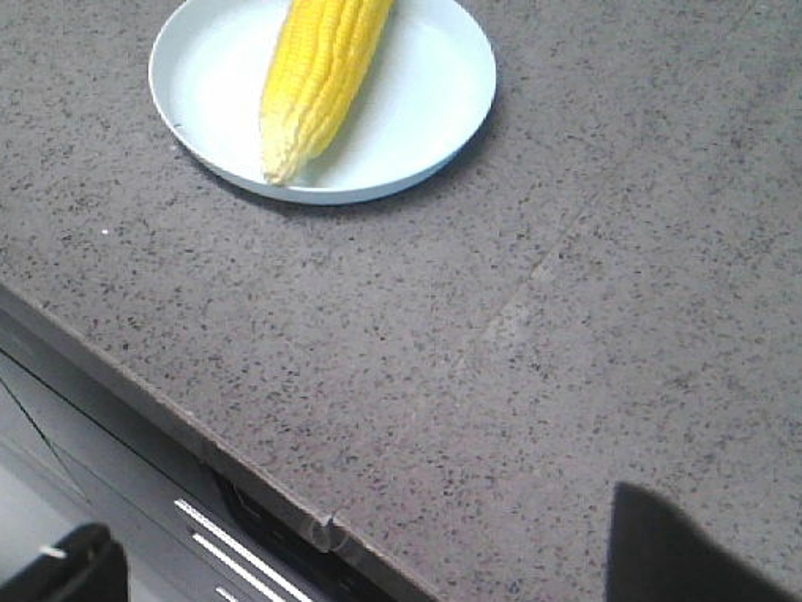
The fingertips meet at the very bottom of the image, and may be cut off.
**Question:** Robot, is the plate @ 434,95 under 53 centimetres from your finger tips?
**Answer:** Yes

**Question:** What is the depth gap between the gripper fingertips and the corn @ 318,71, along the approach direction only?
**Answer:** 30.4 centimetres

**Question:** Please say if the corn @ 318,71 is on the left or right of the tool.
**Answer:** Left

